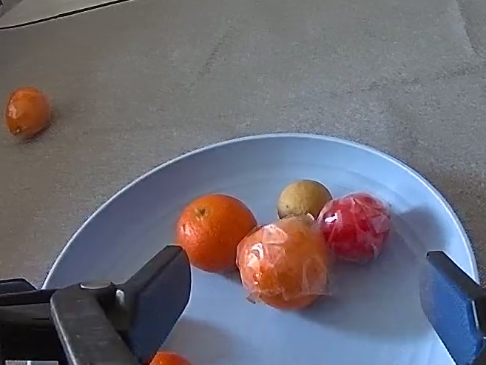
To reach the red fruit at (353,222), which way would the blue plate at (255,356) need to slide across the image, right or left?
A) right
B) left
=> A) right
At a 10 mm opening, is the red fruit at (353,222) narrow enough for the gripper fingers?
A) No
B) Yes
=> A) No
Compared to the blue plate at (255,356), which way vertically is the red fruit at (353,222) in the image, down or up?
A) down
B) up
=> B) up
